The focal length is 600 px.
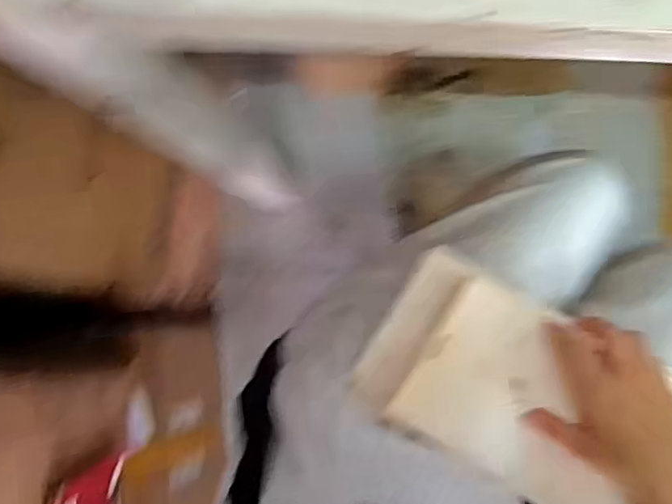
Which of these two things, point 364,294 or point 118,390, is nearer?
point 364,294

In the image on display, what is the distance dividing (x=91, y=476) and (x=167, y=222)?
1.075 ft

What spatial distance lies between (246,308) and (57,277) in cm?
35.9

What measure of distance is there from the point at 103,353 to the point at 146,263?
0.13 m

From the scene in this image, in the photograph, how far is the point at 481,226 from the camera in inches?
19.88

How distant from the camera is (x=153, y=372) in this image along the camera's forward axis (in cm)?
84.6

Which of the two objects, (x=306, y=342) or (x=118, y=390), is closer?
(x=306, y=342)

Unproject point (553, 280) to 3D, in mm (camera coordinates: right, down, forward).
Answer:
(189, 25, 495)

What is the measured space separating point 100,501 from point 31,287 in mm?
258

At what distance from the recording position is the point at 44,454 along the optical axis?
0.67 m

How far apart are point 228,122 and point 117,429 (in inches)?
15.37

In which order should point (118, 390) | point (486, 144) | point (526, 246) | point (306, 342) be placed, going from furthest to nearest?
point (486, 144) > point (118, 390) > point (306, 342) > point (526, 246)

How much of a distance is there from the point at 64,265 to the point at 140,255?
10.3cm

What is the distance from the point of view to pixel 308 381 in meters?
0.50

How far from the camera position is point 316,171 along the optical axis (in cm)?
102.6

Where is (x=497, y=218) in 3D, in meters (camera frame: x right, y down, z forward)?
(0.141, -0.029, 0.505)

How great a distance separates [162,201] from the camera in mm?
868

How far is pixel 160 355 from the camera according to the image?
0.87m

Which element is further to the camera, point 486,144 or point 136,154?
point 486,144

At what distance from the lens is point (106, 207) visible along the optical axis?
0.81m

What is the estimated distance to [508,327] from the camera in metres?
0.46

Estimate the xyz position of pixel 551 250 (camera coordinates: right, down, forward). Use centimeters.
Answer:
(18.8, -0.1, 49.7)

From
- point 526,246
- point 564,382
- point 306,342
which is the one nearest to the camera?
point 564,382
